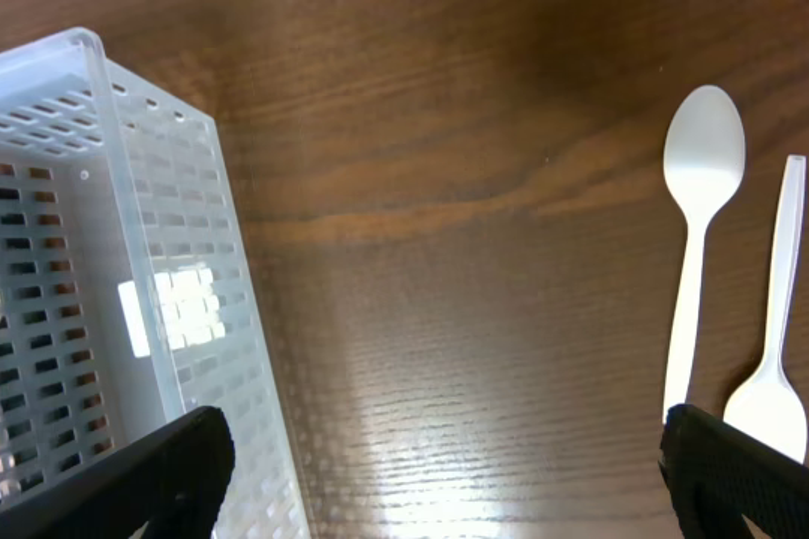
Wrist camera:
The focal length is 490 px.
Query: what in-plane offset gets the end effector aligned with the spoon seen at (706,134) in the wrist cam view
(in millimetres) A rough figure will do.
Result: 129mm to the right and 33mm up to line up with the spoon seen at (706,134).
Query: What distance is the white utensil seen at (763,409) from the robot's fingertips? (in millimetres) A rough figure will do.
Result: Something like 212mm.
Query: Would a 300mm advance of the TCP along its approach vector fall short of the spoon seen at (706,134)?
Result: no
Query: Does the perforated bin seen at (114,339) lie left or right of the jaws?
Result: Left!
Query: What is the projected distance from the fingertips to the perforated bin seen at (114,339) along the approach direction? (in millimetres) A rough figure will do.
Result: Looks like 172mm.
